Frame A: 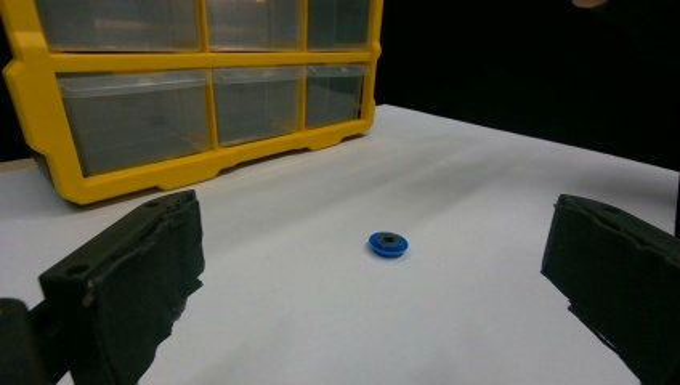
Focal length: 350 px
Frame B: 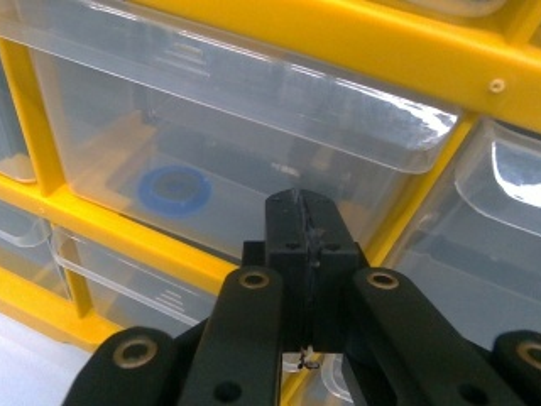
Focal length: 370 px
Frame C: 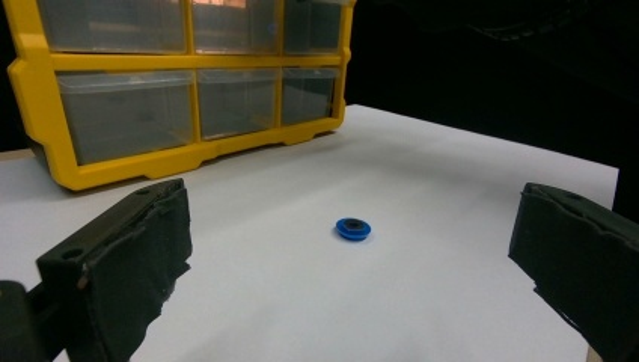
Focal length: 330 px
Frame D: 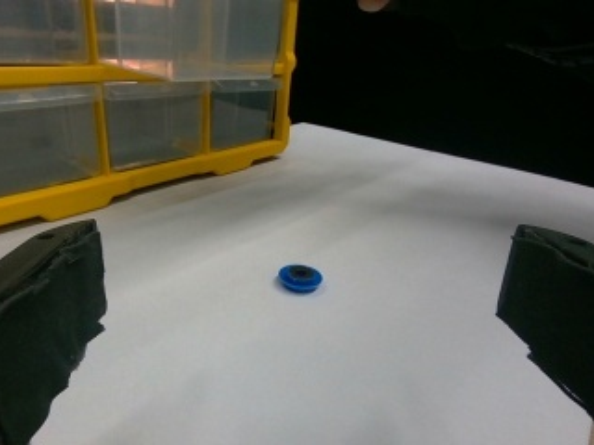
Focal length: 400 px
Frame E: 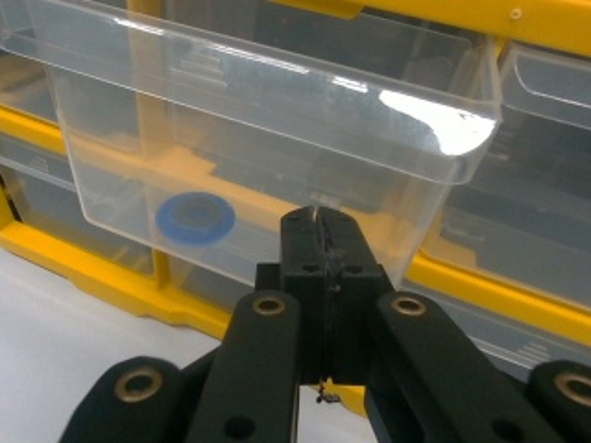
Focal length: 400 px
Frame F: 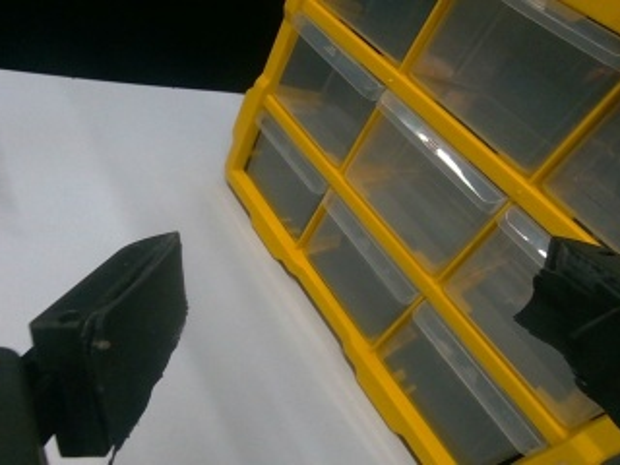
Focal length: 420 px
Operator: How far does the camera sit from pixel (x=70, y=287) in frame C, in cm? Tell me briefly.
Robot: Depth: 5.5cm.
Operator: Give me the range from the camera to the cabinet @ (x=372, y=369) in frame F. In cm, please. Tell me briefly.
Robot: It's about 34.9cm away.
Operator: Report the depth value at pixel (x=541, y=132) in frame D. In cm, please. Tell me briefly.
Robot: About 61.7cm.
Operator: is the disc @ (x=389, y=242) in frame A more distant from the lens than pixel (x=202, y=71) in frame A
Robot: No.
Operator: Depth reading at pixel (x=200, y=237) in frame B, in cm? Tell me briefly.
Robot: Looks like 13.4cm.
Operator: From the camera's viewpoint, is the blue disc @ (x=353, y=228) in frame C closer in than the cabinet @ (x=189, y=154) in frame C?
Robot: Yes.
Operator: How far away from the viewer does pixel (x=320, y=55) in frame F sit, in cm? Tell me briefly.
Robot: The camera is 33.9cm from pixel (x=320, y=55) in frame F.
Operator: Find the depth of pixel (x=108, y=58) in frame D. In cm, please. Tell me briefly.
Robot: Around 32.2cm.
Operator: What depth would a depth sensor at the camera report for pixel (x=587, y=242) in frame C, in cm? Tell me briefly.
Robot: I'd estimate 7.1cm.
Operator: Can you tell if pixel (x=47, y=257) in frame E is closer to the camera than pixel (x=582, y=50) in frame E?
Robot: No.
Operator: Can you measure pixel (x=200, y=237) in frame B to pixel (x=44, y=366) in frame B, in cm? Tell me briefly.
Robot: Looks like 15.0cm.
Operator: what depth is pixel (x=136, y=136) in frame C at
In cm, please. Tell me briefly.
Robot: Looks like 32.0cm.
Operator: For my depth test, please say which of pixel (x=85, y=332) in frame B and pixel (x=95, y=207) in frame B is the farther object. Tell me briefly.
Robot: That's pixel (x=85, y=332) in frame B.
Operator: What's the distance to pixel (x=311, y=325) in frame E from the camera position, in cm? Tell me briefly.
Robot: It's roughly 8.2cm from the lens.
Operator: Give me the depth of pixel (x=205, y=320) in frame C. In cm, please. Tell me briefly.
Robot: About 18.1cm from the camera.
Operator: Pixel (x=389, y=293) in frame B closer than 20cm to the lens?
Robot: Yes.
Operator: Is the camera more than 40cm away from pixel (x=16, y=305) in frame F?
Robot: No.
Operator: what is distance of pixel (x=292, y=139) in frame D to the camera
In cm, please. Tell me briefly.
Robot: I'd say 63.9cm.
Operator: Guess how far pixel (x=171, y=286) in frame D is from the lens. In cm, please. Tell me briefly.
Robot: Approximately 25.3cm.
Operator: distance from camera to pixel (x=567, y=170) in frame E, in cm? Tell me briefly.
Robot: 12.9cm, roughly.
